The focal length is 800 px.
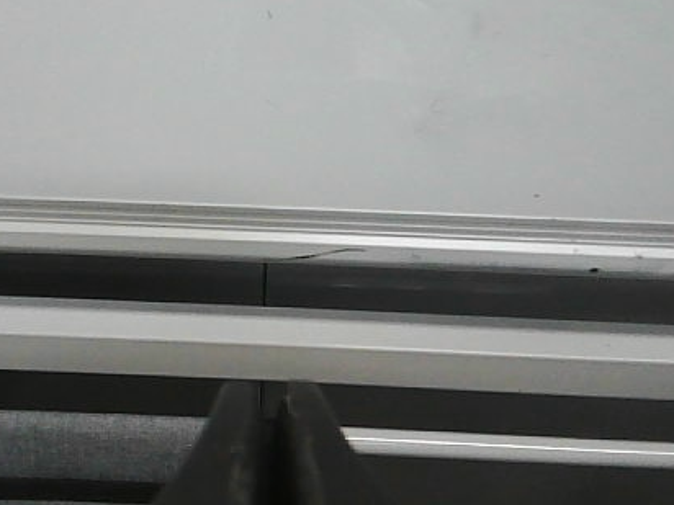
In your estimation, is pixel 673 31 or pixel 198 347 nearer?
pixel 673 31

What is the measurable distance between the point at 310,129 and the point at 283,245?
0.130ft

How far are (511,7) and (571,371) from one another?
137 millimetres

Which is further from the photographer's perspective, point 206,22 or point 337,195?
point 337,195

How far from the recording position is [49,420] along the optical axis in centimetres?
30.7

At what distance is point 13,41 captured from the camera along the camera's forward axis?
0.709 ft

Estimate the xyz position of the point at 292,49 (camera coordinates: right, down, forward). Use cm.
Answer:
(-1.2, -5.7, 22.1)

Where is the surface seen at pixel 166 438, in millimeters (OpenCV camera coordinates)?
(-67, 73, 315)

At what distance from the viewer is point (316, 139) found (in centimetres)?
23.8

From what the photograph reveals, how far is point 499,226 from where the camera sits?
0.849 feet

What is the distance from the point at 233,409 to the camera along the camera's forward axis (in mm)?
106

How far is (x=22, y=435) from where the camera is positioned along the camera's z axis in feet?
1.02

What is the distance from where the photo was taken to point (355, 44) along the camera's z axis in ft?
0.72

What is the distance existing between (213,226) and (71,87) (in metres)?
0.06

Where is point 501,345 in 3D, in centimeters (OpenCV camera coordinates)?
(5.6, 3.2, 28.6)

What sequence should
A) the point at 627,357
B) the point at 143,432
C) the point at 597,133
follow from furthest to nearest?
the point at 143,432
the point at 627,357
the point at 597,133

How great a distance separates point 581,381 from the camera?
11.73 inches

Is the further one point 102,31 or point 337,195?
point 337,195

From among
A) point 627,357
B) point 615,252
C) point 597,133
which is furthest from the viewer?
point 627,357

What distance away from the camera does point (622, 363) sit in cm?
29.0

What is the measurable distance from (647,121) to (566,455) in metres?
0.14

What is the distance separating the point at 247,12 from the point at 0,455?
0.21 m

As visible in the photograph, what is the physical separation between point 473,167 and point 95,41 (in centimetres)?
11.7
